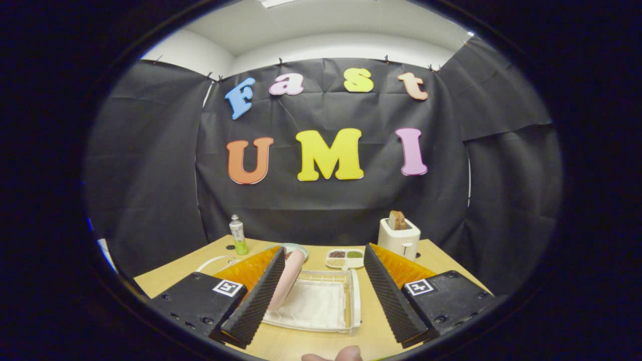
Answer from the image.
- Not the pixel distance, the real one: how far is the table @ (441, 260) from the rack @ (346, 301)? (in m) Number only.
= 0.421
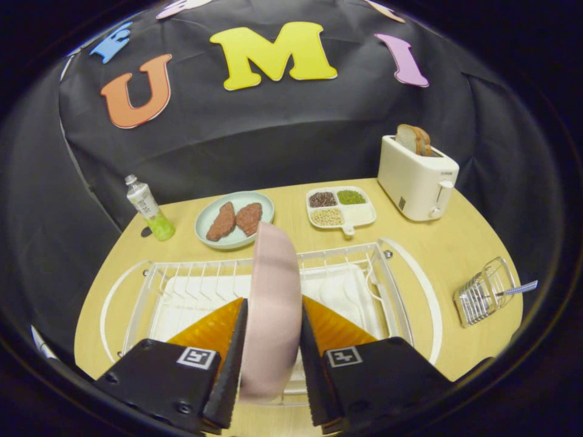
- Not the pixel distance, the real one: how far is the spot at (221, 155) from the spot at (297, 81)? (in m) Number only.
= 0.356
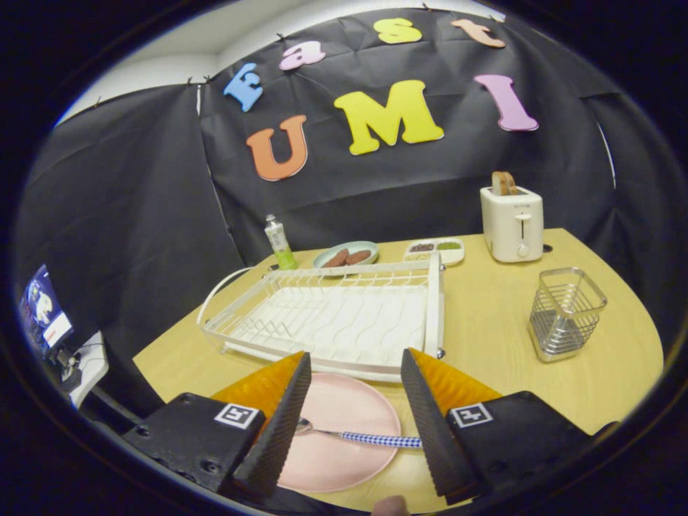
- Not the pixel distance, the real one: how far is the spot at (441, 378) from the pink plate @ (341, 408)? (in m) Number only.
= 0.163
